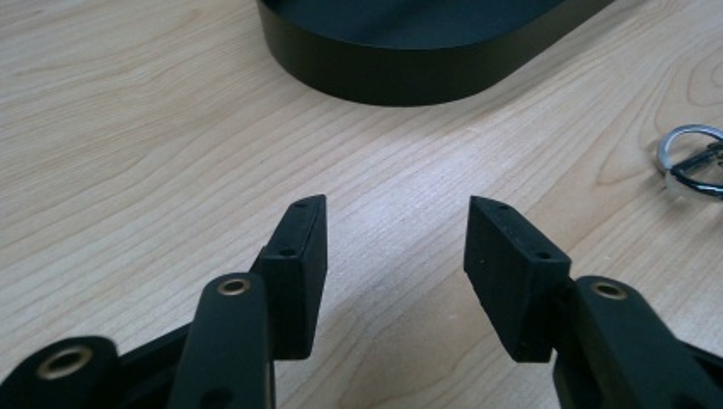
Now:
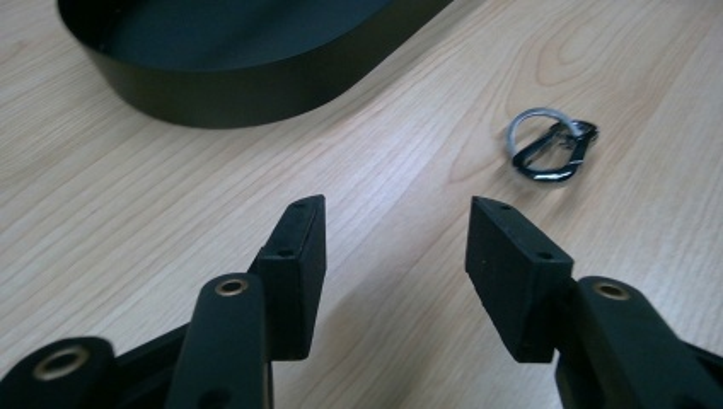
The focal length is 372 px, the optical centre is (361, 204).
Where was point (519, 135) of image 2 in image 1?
[671, 149]
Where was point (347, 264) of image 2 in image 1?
hidden
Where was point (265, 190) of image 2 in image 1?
[417, 165]
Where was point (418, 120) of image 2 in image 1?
[564, 122]
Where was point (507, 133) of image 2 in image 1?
[658, 146]
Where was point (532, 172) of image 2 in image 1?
[694, 183]
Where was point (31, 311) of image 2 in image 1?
[213, 236]
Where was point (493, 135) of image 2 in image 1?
[642, 146]
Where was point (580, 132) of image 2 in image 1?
out of view
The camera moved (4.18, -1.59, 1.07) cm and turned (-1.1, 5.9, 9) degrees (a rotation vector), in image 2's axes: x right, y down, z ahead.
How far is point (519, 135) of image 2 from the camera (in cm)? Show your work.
Match in image 1: (671, 149)
Lens distortion: small
With the camera's turn undone = (671, 149) rotated by (1.1, -5.9, -9) degrees = (601, 104)
Parallax in x = 601 - 519 = 82 px
Pixels from centre = 601 - 361 = 240 px
Depth = (focal length · move right - pixels from centre · move ahead) / parallax = (372 · 4.18 - 240 · 1.07) / 82 = (1554.96 - 256.8) / 82 = 1298.16 / 82 = 15.8 cm
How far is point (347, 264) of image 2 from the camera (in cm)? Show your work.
Match in image 1: hidden, so can't triangulate
Estimated depth ≈ 12.8 cm
